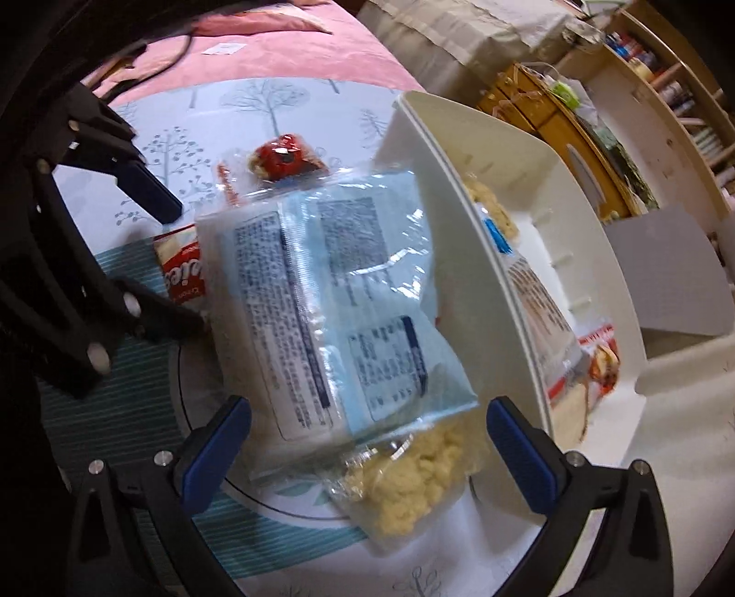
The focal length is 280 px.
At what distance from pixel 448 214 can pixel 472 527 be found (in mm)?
232

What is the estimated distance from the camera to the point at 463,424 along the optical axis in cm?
15.3

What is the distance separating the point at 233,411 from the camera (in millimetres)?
91

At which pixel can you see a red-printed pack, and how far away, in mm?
(597, 363), 198 mm

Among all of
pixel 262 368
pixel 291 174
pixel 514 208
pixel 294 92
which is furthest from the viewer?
pixel 514 208

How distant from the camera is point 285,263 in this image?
12.8 centimetres

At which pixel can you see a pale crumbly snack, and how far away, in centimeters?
(492,207), 22.8 centimeters

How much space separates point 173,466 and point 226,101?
1.031 feet

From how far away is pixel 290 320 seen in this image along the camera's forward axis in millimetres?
126

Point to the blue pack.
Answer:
(349,294)

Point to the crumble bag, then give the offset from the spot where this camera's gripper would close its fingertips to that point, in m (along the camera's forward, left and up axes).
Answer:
(414, 464), offset (0.008, -0.024, -0.044)

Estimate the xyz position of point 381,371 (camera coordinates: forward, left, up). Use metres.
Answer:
(0.128, -0.006, -0.025)

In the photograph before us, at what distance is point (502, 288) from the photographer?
0.123 m

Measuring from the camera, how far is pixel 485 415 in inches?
6.03

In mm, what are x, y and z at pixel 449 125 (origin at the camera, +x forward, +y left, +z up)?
(189, -68, 160)

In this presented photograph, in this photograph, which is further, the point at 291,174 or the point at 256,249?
the point at 291,174

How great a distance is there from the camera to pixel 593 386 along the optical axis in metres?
0.202

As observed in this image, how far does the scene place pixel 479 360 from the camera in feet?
0.488

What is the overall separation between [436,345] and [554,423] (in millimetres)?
129

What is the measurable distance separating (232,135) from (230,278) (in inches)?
6.51
